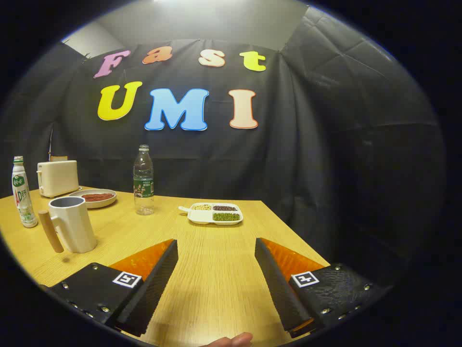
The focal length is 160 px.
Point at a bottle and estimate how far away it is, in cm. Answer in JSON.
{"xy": [144, 166], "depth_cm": 40.2}
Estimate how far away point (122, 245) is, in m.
0.23
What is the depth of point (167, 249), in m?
0.12
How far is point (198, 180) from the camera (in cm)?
79.9
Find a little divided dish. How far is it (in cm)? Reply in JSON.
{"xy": [203, 215], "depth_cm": 38.8}
